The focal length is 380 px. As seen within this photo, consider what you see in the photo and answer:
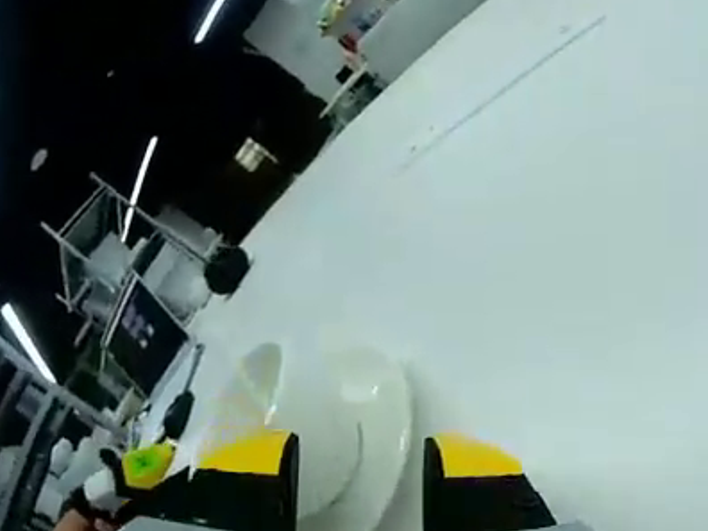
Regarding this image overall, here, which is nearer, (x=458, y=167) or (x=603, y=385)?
(x=603, y=385)

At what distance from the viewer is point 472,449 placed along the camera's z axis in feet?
0.304

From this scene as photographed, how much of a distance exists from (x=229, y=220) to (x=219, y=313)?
488.2cm

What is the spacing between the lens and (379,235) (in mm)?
369

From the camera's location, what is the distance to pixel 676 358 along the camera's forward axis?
0.292 ft

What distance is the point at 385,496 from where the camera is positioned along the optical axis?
0.465 ft

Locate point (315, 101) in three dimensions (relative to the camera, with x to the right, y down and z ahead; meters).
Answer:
(-0.601, -2.546, 5.449)

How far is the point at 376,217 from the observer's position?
0.406 m

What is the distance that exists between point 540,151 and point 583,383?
0.168 metres

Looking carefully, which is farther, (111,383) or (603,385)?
(111,383)

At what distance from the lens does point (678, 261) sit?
105 millimetres

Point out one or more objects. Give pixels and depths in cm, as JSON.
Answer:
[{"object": "white tabletop", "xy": [637, 222], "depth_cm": 13.2}, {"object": "small white cup", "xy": [258, 374], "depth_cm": 20.7}, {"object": "white saucer", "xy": [369, 446], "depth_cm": 18.5}]

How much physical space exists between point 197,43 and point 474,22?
417.7cm

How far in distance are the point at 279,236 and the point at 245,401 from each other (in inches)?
25.54

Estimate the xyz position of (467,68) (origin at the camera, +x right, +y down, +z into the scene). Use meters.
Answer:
(0.161, -0.281, 0.470)

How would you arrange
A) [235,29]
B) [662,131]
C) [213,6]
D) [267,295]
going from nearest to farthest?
[662,131], [267,295], [213,6], [235,29]

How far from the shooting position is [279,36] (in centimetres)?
475.2

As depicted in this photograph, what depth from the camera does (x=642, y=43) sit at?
17.7 centimetres
